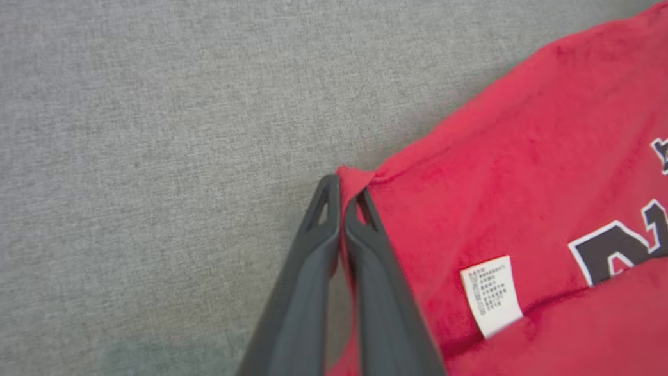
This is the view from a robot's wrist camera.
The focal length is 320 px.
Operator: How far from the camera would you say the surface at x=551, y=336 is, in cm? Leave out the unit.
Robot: 15.1
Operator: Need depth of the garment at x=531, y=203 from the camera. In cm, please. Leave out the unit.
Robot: 16.7
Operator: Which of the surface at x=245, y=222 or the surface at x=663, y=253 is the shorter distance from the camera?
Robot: surface at x=245, y=222
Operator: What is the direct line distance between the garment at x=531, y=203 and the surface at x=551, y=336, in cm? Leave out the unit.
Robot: 6.5
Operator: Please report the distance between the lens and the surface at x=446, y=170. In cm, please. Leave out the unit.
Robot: 15.9
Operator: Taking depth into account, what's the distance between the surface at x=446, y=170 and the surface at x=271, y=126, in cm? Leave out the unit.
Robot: 9.0
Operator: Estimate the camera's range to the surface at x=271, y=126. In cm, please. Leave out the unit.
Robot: 14.5
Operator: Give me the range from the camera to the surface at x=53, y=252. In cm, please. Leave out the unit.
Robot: 12.3
